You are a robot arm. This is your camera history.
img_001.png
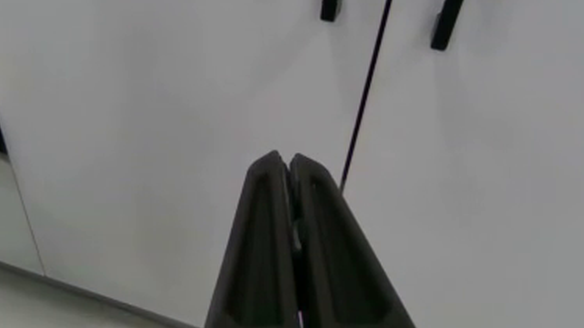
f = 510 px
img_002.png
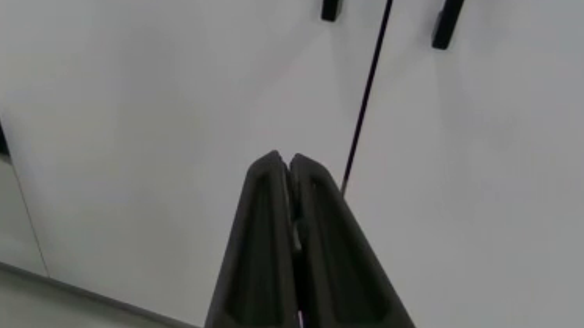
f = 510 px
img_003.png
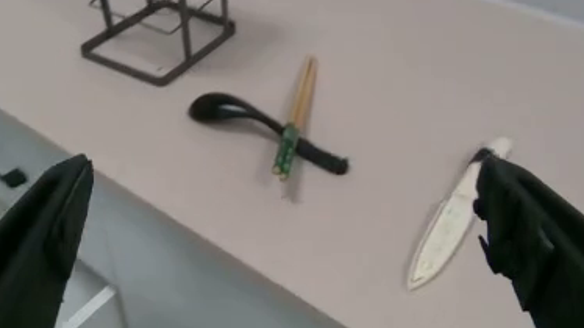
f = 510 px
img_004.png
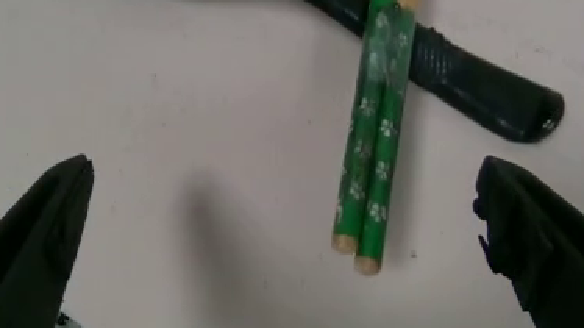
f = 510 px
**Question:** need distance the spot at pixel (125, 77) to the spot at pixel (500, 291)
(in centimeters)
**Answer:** Approx. 14.5 cm

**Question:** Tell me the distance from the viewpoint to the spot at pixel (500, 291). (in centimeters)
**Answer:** Approx. 16.4 cm

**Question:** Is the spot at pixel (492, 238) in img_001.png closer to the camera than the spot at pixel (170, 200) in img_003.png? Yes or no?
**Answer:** No

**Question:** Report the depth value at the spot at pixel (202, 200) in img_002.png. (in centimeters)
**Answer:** Approx. 55.0 cm

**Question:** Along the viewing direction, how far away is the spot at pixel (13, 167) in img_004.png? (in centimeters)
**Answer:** Approx. 17.4 cm

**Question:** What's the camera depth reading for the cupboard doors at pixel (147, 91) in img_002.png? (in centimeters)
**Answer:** Approx. 47.8 cm

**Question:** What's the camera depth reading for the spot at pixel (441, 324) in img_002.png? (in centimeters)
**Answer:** Approx. 57.7 cm

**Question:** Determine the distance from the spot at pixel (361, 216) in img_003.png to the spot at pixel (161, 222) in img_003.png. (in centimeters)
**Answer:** Approx. 16.5 cm

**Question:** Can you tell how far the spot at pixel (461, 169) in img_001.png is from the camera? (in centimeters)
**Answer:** Approx. 44.7 cm

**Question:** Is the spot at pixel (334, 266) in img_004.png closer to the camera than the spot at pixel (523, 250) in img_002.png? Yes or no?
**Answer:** Yes

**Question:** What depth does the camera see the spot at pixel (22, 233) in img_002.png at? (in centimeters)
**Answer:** Approx. 68.2 cm

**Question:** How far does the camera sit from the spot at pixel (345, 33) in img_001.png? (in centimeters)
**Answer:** Approx. 39.8 cm

